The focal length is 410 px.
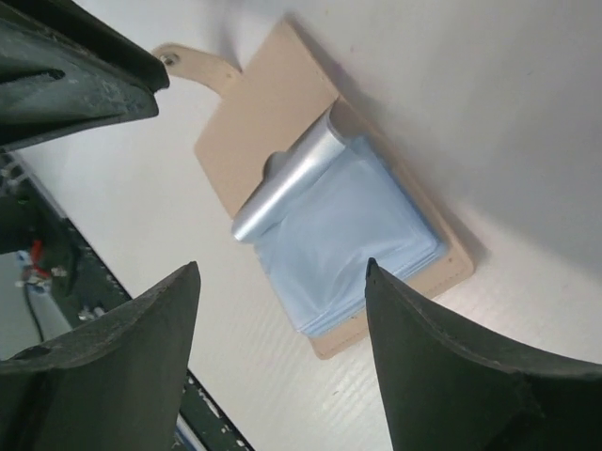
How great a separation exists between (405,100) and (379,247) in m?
0.070

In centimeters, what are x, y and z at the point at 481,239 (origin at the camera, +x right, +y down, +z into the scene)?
(7.7, 0.6, 17.5)

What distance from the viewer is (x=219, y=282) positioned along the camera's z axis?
28.4 centimetres

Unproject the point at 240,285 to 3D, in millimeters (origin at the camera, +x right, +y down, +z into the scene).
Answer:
(-41, 40, 272)

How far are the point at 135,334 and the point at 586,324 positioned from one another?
0.536ft

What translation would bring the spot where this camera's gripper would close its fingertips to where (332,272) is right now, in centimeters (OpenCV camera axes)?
(2.4, 0.8, 7.0)

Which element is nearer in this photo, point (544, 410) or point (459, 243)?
point (544, 410)

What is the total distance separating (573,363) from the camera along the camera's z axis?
0.227 ft

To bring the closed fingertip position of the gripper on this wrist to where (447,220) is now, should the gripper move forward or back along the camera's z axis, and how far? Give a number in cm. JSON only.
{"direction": "forward", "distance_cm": 3.3}

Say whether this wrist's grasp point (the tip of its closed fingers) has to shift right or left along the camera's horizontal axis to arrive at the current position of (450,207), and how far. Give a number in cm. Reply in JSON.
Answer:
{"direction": "right", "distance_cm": 7.3}

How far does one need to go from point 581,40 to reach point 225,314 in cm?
24.5

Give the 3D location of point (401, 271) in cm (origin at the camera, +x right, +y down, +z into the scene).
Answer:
(4.8, 2.2, 19.6)

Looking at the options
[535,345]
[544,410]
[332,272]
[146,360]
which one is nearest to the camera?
[544,410]

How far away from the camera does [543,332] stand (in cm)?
16.8

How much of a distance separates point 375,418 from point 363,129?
15.7 centimetres

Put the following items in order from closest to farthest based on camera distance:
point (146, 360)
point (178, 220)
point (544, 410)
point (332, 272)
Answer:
point (544, 410) < point (146, 360) < point (332, 272) < point (178, 220)

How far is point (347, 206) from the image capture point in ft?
0.680

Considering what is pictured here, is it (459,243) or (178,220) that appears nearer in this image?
(459,243)

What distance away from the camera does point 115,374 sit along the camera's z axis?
73mm

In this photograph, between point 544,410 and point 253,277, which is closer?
point 544,410

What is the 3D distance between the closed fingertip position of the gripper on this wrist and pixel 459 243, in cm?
8.3

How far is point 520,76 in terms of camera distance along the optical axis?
0.510 feet

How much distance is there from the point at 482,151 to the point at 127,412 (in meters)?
0.156

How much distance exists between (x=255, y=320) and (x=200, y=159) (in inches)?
4.50

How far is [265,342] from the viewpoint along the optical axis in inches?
10.52

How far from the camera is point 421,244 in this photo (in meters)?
0.188

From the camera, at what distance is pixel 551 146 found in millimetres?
154
